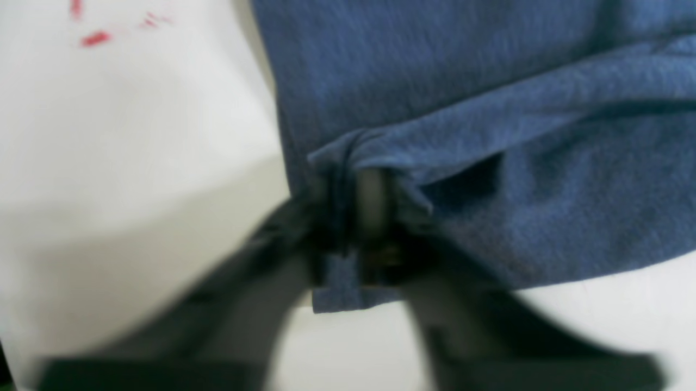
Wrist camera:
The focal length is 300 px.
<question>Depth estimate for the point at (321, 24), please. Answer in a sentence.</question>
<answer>Measured from the camera, the point at (321, 24) is 14.6 centimeters away.</answer>
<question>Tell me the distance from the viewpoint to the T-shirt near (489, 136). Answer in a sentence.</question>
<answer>Measured from the camera, the T-shirt near (489, 136) is 12.9 centimeters away.</answer>
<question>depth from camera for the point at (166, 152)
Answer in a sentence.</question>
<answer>Measured from the camera, the point at (166, 152) is 18.8 centimeters away.</answer>
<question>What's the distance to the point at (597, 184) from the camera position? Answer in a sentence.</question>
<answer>The point at (597, 184) sits 12.9 centimeters from the camera.</answer>
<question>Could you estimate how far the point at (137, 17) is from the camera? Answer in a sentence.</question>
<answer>The distance from the camera to the point at (137, 17) is 19.2 centimeters.</answer>
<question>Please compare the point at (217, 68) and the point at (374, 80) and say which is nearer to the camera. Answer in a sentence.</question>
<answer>In the depth comparison of the point at (217, 68) and the point at (374, 80), the closer one is the point at (374, 80).</answer>
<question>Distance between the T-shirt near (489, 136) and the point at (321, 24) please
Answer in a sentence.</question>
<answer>Going straight from the T-shirt near (489, 136) to the point at (321, 24) covers 9.7 centimeters.</answer>
